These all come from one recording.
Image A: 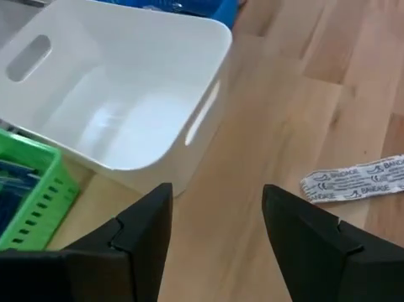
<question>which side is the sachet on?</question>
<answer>right</answer>
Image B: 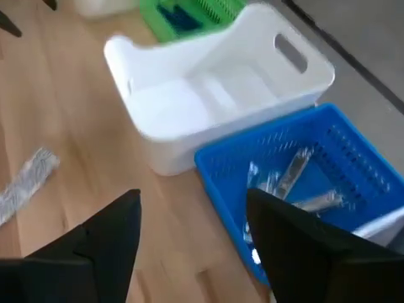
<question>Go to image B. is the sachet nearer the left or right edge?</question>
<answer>left</answer>
